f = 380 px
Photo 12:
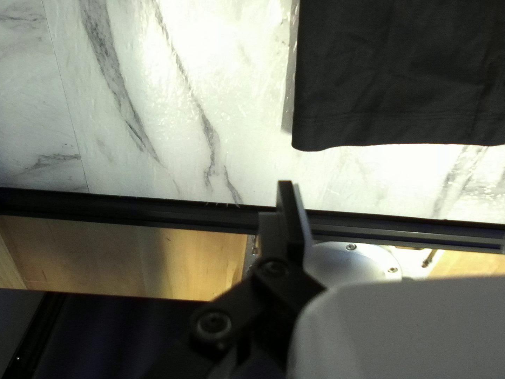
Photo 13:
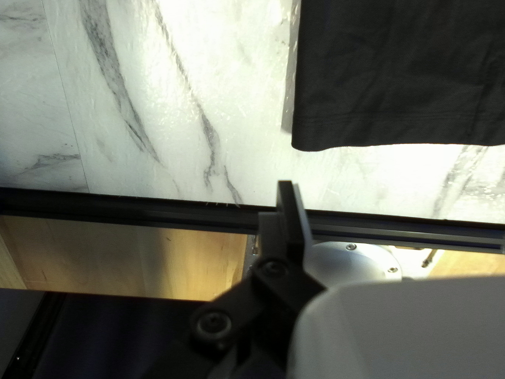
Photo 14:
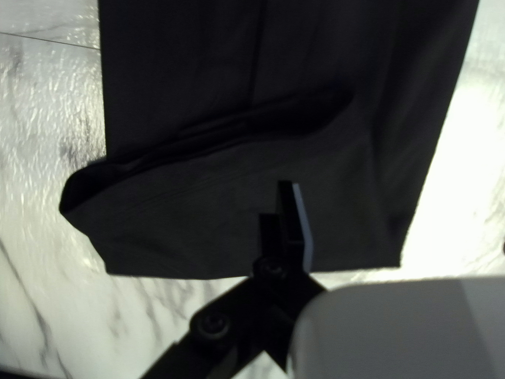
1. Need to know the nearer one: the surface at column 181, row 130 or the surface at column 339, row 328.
It looks like the surface at column 339, row 328 is nearer.
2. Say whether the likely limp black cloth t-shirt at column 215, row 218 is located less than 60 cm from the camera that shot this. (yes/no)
Yes.
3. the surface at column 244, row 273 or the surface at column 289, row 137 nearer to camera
The surface at column 289, row 137, by the look of it.
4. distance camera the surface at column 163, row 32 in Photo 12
23.5 cm, roughly.
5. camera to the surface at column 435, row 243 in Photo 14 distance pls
It's roughly 27.1 cm from the lens.
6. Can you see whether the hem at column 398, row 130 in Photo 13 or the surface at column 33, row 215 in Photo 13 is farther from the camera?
The surface at column 33, row 215 in Photo 13 is the farther one.
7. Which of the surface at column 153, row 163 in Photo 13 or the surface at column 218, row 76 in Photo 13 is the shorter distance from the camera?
The surface at column 218, row 76 in Photo 13 sits closer.
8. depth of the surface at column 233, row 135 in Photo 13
Close to 28.3 cm.
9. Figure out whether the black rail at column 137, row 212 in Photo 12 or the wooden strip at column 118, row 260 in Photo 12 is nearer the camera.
Should be the black rail.
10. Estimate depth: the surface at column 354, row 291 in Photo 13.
The surface at column 354, row 291 in Photo 13 sits about 8.0 cm away.
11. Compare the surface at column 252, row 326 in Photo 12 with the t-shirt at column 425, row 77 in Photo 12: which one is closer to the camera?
Looks like the surface at column 252, row 326 in Photo 12.
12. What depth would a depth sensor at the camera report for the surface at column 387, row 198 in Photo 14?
Depth: 25.9 cm.
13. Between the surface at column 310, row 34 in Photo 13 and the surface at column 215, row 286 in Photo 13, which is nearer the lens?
It looks like the surface at column 310, row 34 in Photo 13 is nearer.
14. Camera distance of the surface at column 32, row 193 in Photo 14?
28.2 cm, roughly.
